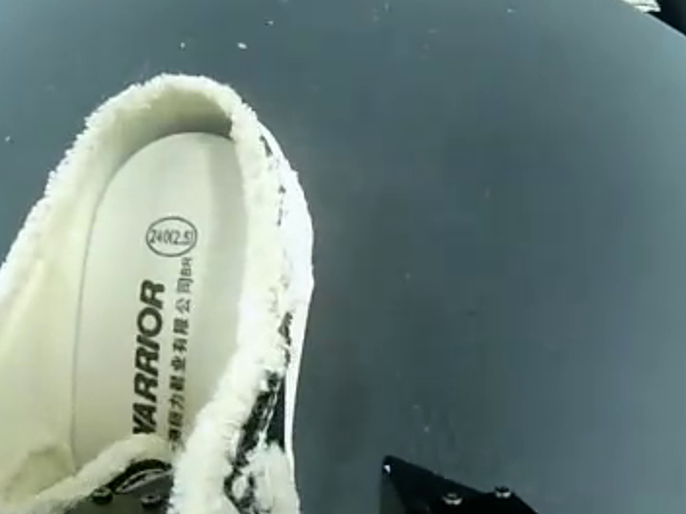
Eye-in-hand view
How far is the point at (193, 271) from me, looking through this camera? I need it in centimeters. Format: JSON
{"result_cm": 10.9}
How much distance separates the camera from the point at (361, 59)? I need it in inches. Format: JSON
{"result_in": 6.2}
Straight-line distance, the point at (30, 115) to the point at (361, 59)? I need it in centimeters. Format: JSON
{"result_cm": 16.5}
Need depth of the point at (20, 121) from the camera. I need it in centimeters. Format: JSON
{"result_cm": 15.8}
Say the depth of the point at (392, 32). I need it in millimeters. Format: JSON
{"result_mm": 161}
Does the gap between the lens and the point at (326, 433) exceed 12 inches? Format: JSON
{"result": false}
